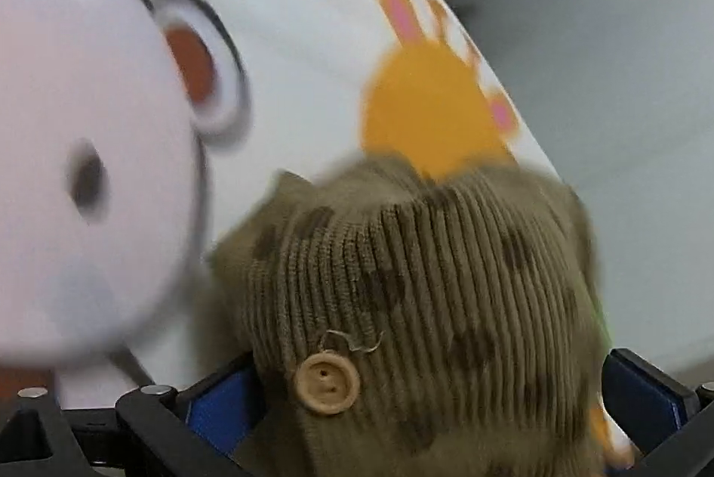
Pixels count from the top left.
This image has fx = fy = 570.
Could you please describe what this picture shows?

A brown ribbed piece of fabric with dark spots and a round button sits between the blue-padded jaws of a gripper, above a white surface printed with colourful cartoon animals.

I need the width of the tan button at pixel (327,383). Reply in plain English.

The span of the tan button at pixel (327,383) from edge to edge is 1.4 centimetres.

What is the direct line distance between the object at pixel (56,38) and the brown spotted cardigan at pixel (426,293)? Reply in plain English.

Measured in 3D, the distance from the object at pixel (56,38) to the brown spotted cardigan at pixel (426,293) is 14.7 centimetres.

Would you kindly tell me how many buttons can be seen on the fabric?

There is one button visible on the fabric.

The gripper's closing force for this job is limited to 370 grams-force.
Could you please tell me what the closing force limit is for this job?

The closing force limit is 370 grams-force.

